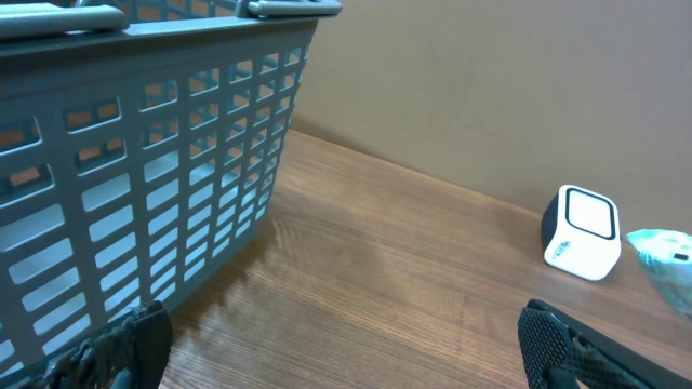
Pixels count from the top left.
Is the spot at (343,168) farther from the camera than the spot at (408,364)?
Yep.
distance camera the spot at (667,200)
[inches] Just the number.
22.6
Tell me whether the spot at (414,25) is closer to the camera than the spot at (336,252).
Nope.
